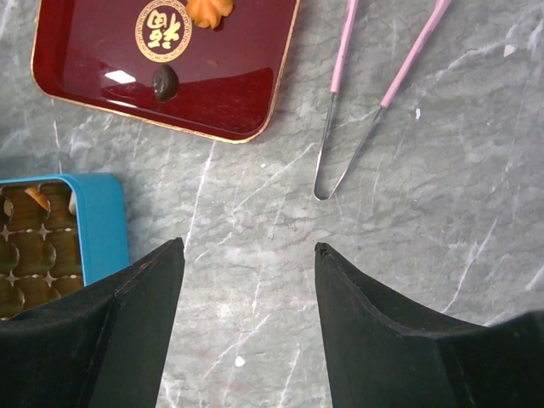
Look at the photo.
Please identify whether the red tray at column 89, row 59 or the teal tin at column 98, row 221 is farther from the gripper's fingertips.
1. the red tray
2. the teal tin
1

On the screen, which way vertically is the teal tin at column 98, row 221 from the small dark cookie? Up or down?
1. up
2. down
2

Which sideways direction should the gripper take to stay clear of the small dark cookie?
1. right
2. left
1

